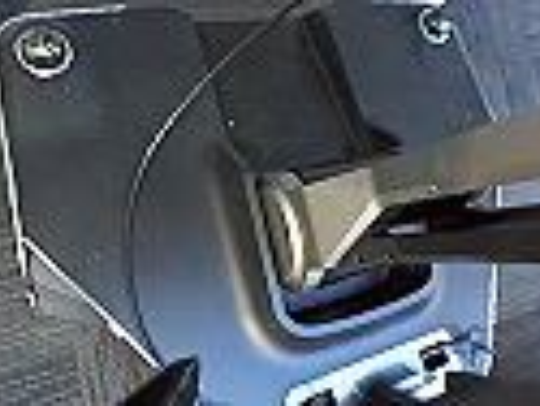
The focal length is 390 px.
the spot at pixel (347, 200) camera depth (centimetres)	30.2
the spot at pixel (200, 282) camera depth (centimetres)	39.9
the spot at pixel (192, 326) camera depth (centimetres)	38.5
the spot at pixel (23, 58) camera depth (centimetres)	38.7
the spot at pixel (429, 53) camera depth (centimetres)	61.2
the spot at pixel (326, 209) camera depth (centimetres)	32.2
